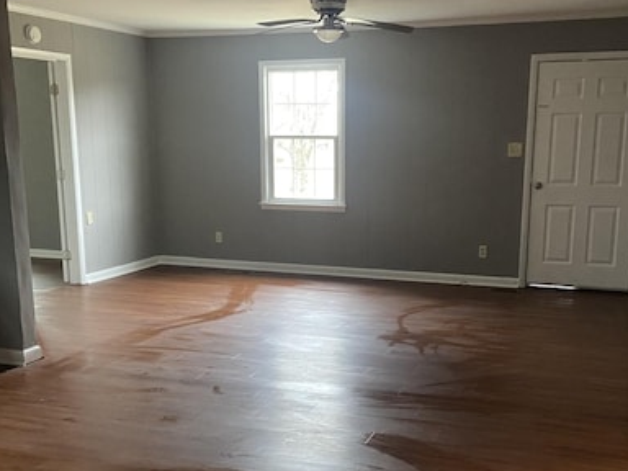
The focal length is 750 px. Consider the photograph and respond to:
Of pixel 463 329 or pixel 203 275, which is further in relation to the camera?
pixel 203 275

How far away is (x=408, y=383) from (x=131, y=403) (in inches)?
60.7

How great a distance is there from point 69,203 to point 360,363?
145 inches

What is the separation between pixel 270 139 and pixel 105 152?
162 cm

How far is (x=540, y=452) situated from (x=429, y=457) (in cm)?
51

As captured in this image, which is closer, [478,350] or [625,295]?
[478,350]

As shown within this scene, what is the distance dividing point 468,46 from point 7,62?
3979mm

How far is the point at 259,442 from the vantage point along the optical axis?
3.45 meters

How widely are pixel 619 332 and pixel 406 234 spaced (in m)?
2.47

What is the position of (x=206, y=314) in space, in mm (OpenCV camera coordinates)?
(-845, 630, 5940)

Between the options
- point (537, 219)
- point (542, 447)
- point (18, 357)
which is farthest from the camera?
point (537, 219)

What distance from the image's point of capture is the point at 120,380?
14.3 ft

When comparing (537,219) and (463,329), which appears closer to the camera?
(463,329)

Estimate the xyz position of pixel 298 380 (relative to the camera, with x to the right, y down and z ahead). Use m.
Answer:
(-0.09, 0.85, 4.35)

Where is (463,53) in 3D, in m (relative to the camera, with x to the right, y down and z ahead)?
(1.34, -1.63, 6.84)

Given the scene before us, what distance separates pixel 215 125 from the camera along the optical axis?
7901mm

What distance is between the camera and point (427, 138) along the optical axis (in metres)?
7.08

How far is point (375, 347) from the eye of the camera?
501 centimetres

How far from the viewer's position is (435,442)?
3426 mm

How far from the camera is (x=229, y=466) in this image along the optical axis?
3193 mm

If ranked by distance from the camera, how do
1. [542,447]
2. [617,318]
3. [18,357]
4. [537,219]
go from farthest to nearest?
[537,219] > [617,318] > [18,357] > [542,447]

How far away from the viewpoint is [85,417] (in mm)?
3783

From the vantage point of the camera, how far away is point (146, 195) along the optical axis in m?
8.09
